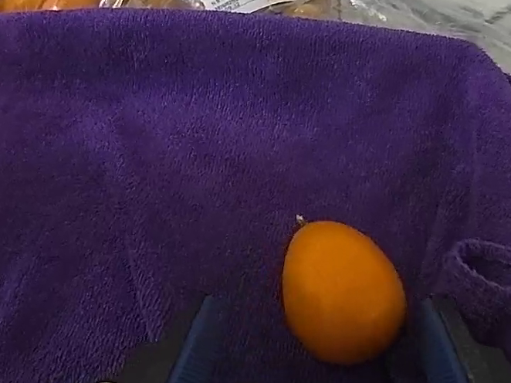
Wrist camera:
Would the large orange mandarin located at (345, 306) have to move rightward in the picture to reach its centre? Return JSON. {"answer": "no"}
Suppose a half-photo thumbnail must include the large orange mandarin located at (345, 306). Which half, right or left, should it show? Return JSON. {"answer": "right"}
